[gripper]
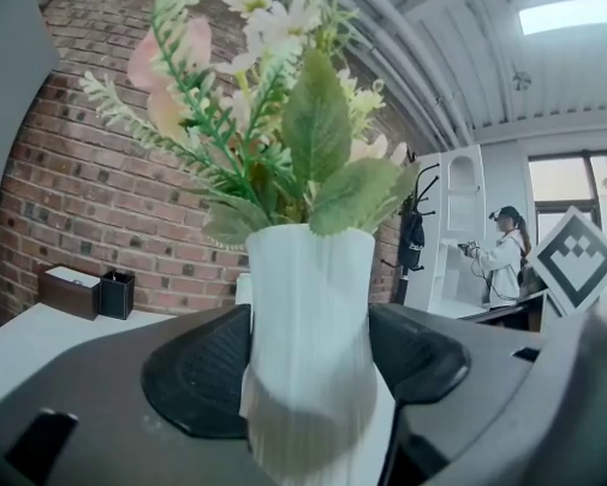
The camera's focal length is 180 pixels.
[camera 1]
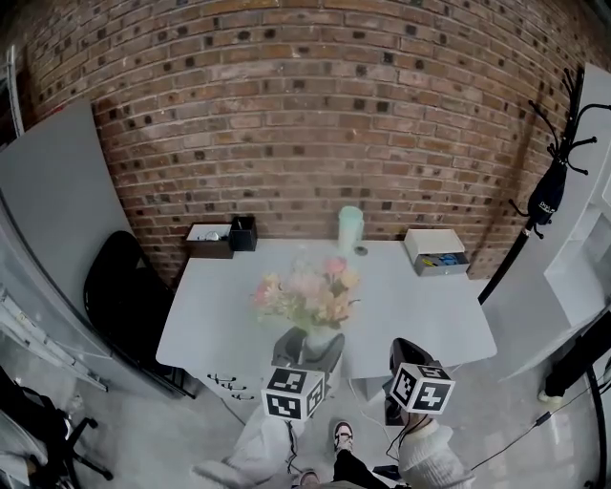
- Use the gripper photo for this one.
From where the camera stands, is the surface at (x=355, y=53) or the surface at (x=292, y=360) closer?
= surface at (x=292, y=360)
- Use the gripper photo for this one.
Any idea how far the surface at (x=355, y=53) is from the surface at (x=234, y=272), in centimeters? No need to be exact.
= 169
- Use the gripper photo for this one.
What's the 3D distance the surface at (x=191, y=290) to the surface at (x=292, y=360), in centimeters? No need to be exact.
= 66
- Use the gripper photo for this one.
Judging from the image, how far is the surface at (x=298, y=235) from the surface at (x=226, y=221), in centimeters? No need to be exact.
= 4
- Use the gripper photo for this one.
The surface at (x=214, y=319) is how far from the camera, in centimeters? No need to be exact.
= 7
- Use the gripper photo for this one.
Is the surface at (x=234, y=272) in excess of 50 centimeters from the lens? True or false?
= true
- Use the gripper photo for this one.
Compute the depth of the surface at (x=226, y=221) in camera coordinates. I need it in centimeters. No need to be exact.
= 9
